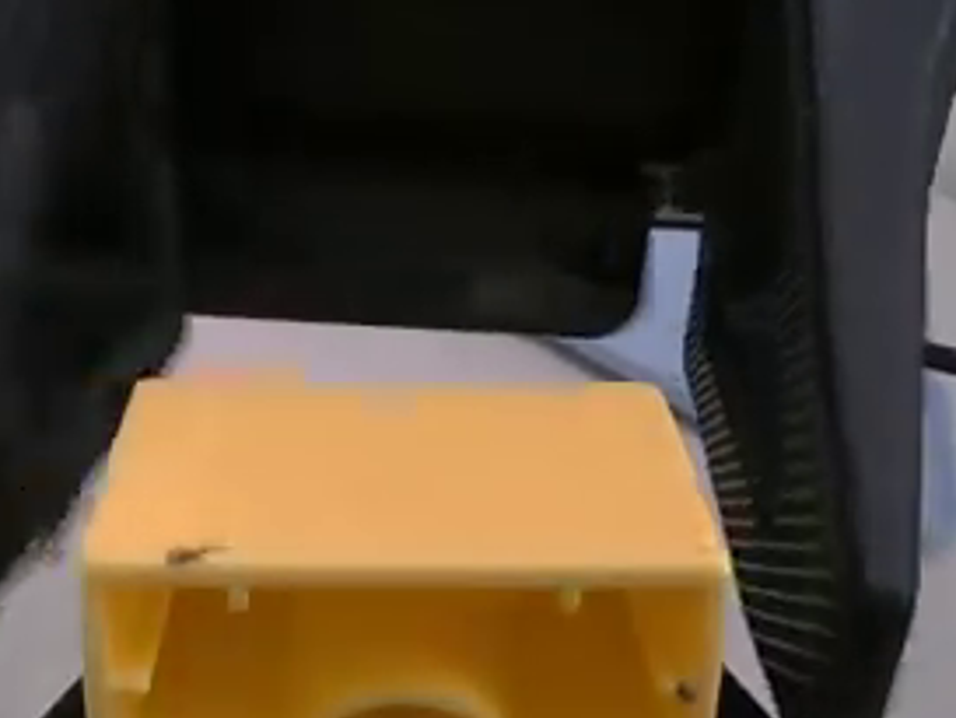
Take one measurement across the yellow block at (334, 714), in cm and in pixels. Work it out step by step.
True span ≈ 3.3 cm
Opposite edges: (85, 714), (716, 714)
Apparent span = 716 − 85 = 631 px
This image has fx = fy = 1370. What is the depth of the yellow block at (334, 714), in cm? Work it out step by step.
Distance from the camera = focal length × true span / apparent span = 1370 × 3.3 / 631 = 7.2 cm
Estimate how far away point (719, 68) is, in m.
0.135
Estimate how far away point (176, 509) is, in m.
0.072
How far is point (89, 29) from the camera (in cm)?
10.9
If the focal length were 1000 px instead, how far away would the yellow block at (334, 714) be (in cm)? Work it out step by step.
Distance from the camera = focal length × true span / apparent span = 1000 × 3.3 / 631 = 5.2 cm
